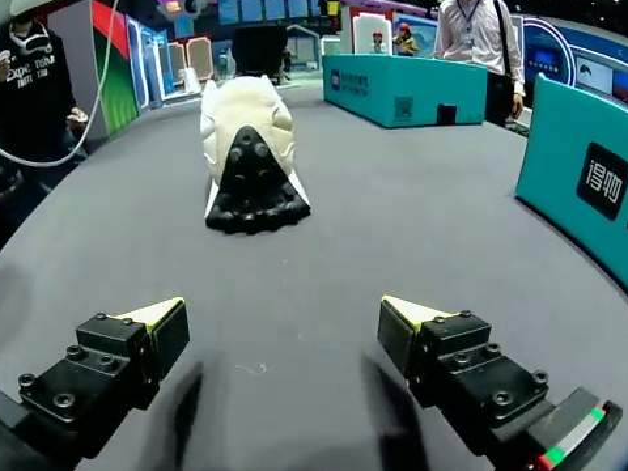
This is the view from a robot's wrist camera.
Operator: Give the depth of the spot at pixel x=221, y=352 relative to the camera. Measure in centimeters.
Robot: 13.5 centimeters
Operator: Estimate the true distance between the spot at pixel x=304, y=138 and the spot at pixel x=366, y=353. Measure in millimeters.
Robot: 382 millimeters
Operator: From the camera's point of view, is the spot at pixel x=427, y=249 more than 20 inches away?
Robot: No
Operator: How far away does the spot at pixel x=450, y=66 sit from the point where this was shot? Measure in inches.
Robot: 17.3 inches
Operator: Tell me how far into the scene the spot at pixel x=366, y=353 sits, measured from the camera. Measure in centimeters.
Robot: 13.7 centimeters
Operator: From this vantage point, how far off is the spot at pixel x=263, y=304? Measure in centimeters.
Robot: 16.6 centimeters
